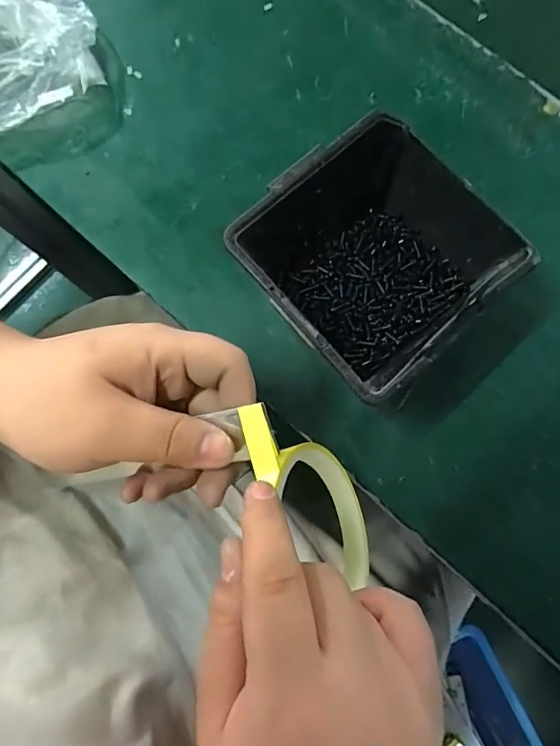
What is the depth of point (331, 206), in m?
0.228
